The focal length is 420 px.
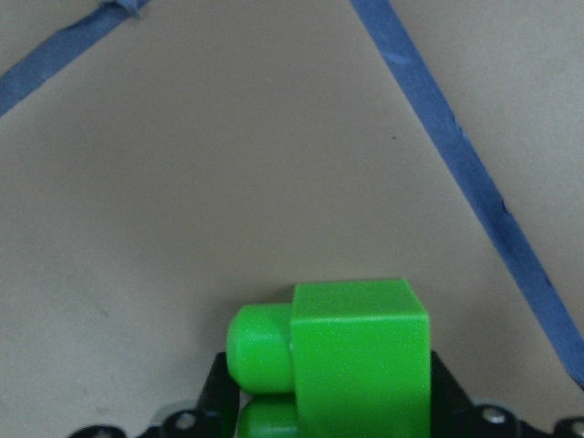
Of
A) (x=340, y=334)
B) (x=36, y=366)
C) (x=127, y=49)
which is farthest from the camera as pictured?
(x=36, y=366)

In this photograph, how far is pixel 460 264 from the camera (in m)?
0.14

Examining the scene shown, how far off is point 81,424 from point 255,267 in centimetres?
9.2

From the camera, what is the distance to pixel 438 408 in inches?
4.92

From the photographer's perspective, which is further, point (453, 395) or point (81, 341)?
point (81, 341)

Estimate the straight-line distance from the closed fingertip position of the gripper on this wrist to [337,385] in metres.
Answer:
0.05

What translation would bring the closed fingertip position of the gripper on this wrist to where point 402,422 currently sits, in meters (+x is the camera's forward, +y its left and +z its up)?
(-0.043, -0.018, 0.003)

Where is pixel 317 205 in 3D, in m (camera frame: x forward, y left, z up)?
(0.139, -0.006, 0.003)

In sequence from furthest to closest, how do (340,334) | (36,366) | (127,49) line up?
(36,366), (127,49), (340,334)

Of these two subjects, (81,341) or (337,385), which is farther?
(81,341)

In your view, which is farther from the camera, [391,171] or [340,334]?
[391,171]

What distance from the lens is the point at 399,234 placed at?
0.14 metres

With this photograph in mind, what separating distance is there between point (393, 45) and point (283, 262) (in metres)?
0.08

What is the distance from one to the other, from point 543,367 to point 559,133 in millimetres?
80

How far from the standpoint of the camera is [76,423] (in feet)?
0.52

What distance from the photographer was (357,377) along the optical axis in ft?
0.38

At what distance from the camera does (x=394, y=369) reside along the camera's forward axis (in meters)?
0.11

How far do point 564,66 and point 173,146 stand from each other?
124 mm

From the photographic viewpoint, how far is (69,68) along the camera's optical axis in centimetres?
13.5

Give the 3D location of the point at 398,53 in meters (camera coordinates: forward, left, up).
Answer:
(0.130, -0.031, 0.050)

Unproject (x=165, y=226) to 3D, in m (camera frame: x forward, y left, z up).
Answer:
(0.143, 0.045, -0.004)

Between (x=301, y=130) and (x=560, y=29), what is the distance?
8.3 centimetres

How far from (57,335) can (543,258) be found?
0.17 m

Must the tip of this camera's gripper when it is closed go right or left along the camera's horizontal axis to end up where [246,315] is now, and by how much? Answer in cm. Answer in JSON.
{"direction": "left", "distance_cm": 2.6}

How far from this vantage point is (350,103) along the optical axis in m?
0.13

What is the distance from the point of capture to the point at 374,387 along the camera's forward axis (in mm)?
115
